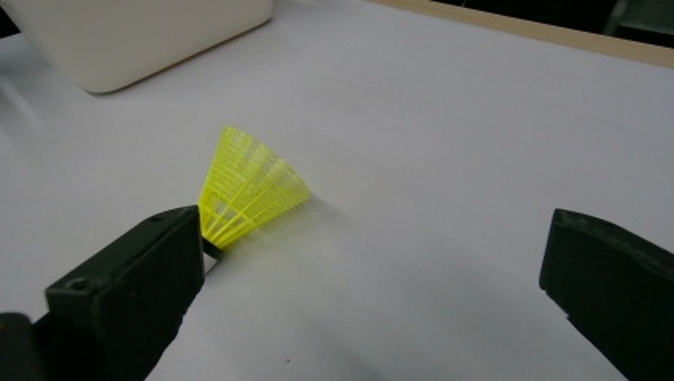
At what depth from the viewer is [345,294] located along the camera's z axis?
0.178 meters

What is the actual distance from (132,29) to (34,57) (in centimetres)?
21.4

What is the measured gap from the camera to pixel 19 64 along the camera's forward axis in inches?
16.38

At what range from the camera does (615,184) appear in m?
0.206

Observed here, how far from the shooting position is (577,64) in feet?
1.006

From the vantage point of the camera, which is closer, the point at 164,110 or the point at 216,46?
the point at 164,110

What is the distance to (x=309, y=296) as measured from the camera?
0.180 metres

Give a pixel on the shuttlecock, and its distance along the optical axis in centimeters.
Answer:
(247,189), 18.2 centimeters

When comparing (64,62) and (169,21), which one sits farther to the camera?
(169,21)

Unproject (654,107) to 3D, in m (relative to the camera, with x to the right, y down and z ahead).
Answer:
(0.235, -0.061, 0.254)

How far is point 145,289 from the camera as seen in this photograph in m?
0.066

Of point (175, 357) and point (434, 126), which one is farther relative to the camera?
point (434, 126)

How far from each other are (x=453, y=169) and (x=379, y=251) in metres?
0.081

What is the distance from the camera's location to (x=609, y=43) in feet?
1.075

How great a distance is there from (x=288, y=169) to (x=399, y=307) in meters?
0.090

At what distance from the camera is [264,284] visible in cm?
18.6

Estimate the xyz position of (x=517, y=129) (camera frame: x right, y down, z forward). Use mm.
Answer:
(131, -44, 250)

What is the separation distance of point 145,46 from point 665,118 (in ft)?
1.442
